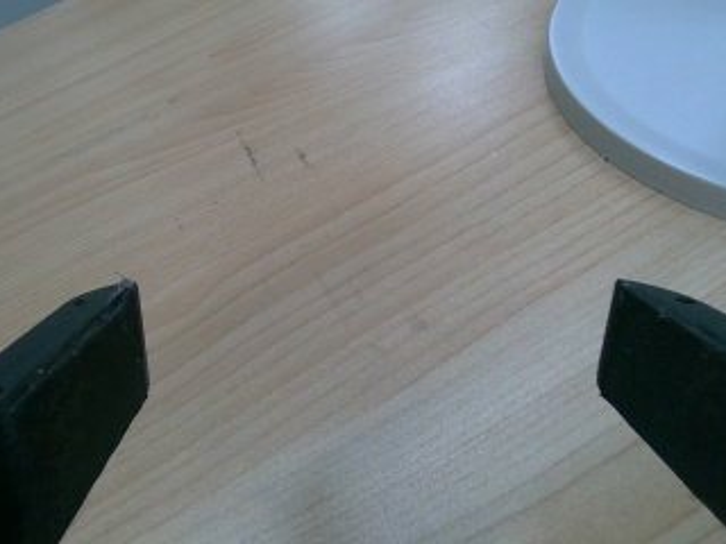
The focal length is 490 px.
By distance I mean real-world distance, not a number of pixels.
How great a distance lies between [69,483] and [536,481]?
0.116 m

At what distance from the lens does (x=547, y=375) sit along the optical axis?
15.3cm

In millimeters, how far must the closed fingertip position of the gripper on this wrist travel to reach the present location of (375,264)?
71

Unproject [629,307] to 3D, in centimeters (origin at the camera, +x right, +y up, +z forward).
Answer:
(4.7, -0.6, 9.1)

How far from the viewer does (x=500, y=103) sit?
0.223 meters

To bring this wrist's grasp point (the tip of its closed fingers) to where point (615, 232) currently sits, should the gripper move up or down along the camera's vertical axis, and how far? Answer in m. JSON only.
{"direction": "up", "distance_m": 0.021}

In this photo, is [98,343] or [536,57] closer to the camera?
[98,343]

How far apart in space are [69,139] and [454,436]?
0.832ft

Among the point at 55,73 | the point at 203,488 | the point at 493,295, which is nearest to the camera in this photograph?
the point at 203,488

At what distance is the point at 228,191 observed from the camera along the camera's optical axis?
0.218 m

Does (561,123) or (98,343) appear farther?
(561,123)

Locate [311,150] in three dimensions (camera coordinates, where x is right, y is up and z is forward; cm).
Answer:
(-2.4, 5.6, 22.5)

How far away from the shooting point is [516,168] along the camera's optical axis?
0.657 feet

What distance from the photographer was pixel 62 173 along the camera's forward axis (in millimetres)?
244

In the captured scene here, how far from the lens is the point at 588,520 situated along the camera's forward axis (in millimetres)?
130

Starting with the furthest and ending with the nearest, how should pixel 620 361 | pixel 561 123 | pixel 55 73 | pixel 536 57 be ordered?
1. pixel 55 73
2. pixel 536 57
3. pixel 561 123
4. pixel 620 361

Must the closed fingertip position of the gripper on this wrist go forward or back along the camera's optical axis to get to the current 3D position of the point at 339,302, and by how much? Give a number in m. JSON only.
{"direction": "forward", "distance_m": 0.063}

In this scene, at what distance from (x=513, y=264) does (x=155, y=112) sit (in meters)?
0.206

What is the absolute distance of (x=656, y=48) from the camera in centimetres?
21.2

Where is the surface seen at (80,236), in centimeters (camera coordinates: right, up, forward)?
(-13.0, 1.6, 21.6)

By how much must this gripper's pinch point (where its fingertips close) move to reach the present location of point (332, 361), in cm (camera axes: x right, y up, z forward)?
(-1.0, -2.2, 5.1)

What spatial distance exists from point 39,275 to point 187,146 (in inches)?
3.63

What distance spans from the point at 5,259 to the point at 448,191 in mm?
202

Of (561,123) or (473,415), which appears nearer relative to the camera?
(473,415)

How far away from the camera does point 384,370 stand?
0.161 metres

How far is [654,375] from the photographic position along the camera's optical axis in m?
0.087

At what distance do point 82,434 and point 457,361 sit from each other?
0.375 feet
